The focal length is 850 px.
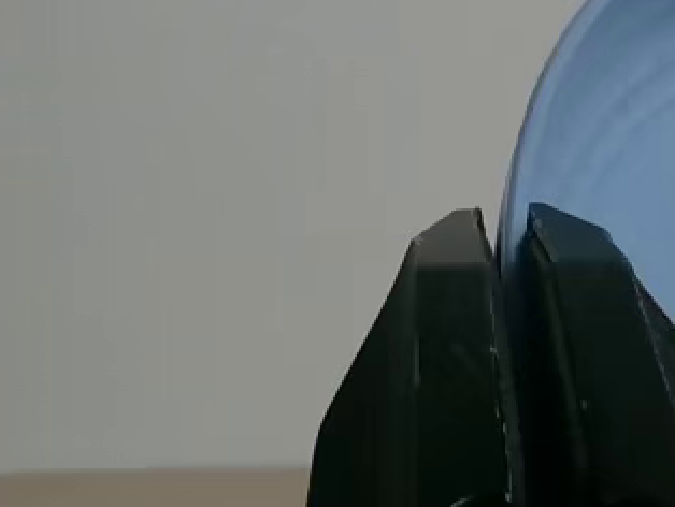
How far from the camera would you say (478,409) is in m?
0.065

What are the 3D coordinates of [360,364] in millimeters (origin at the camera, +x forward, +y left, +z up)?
(73, -2, -9)

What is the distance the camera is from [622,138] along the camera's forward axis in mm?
130

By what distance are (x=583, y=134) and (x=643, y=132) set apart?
0.016 meters

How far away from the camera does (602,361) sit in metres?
0.068

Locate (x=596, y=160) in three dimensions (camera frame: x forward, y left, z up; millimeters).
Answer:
(126, -40, 14)

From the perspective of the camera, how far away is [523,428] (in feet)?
0.257

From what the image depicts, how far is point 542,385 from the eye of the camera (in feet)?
0.239

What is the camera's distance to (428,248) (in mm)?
82

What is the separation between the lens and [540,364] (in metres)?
0.074

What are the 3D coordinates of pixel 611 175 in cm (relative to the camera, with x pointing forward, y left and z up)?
(12.7, -4.3, 1.2)

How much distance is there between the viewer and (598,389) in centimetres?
6.6

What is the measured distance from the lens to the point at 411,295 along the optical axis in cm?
7.5
